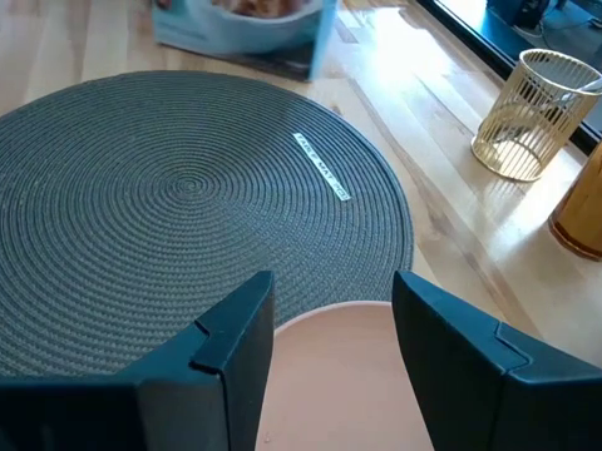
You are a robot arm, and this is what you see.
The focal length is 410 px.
The image puts the spot at <24, 68> at a depth of sixteen inches.
The image puts the spot at <200, 53> at a depth of nineteen inches.
The image puts the spot at <534, 183> at a depth of sixteen inches.
The image puts the spot at <596, 222> at a depth of thirteen inches.
The image puts the spot at <576, 50> at a depth of one hundred thirteen inches.
The image puts the spot at <169, 330> at a depth of ten inches.
